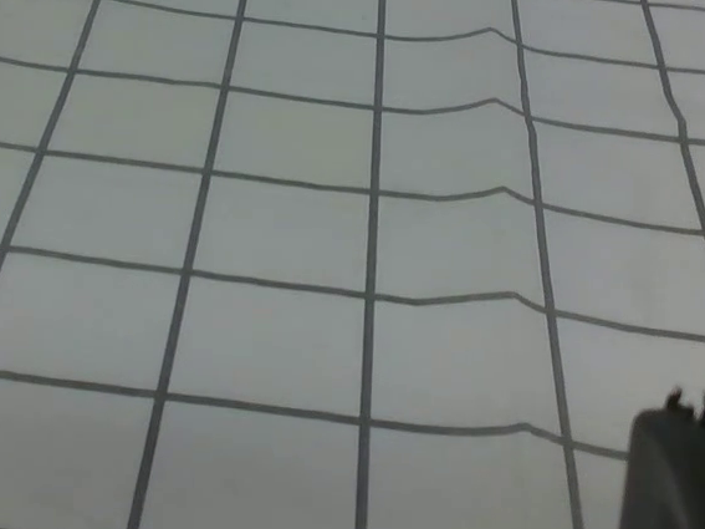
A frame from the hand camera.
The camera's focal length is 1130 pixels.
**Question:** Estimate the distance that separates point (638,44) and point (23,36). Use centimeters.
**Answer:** Approx. 20.4 centimeters.

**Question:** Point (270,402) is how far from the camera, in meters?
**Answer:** Approx. 0.264 meters.

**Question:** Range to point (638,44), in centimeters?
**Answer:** Approx. 38.7 centimeters.

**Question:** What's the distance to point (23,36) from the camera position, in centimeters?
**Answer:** Approx. 35.1 centimeters.

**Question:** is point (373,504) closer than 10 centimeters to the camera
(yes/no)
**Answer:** No.

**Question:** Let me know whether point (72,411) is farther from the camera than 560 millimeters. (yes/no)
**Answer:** No.

